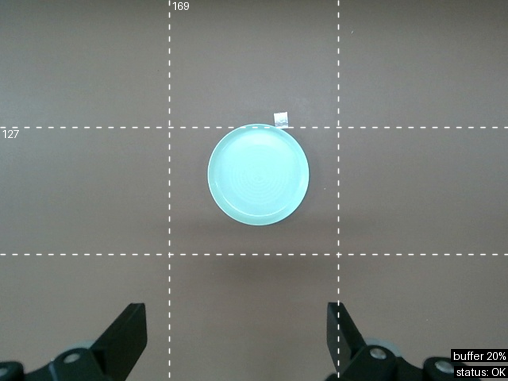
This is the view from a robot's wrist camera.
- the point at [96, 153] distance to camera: 59.3cm
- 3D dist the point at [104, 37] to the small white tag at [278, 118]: 35.9cm
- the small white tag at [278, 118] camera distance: 56.3cm
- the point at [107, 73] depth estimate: 57.4cm
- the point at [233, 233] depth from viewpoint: 59.3cm
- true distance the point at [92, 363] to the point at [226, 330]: 55.7cm
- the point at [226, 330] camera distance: 61.5cm
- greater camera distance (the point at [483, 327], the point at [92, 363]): the point at [483, 327]
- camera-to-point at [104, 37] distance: 56.7cm
